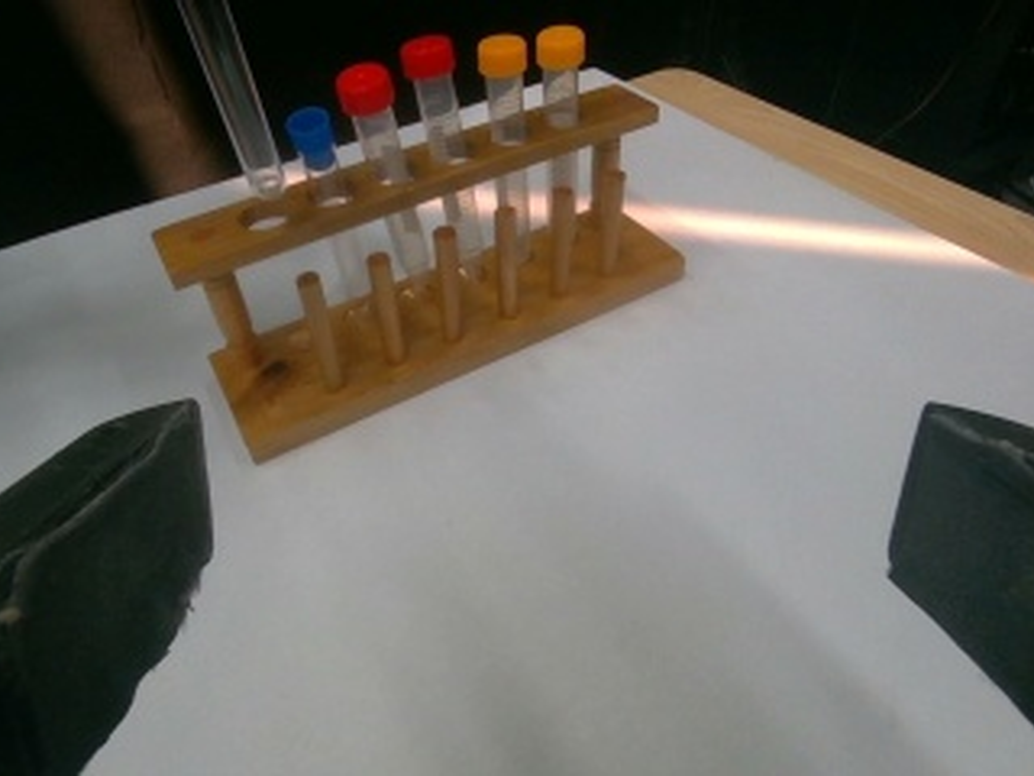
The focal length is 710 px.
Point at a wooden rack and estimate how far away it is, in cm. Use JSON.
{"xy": [369, 347], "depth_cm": 33.5}
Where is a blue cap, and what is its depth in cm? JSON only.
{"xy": [308, 121], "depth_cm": 27.1}
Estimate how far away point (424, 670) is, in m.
0.237
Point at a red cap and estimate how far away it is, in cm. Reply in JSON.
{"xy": [360, 82], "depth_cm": 26.7}
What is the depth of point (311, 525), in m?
0.282
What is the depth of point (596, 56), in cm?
143.8
